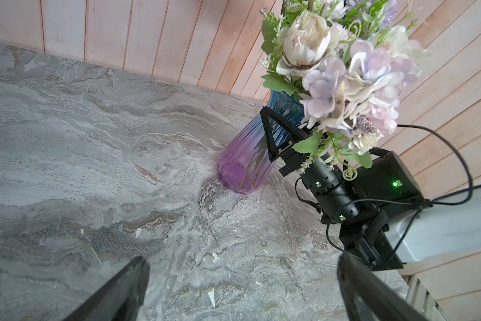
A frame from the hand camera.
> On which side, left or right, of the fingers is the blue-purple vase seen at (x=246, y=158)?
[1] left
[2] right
2
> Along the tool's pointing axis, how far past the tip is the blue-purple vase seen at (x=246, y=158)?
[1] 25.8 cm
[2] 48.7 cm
1
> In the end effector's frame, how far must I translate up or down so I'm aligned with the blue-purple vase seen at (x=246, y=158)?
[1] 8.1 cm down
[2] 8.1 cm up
1
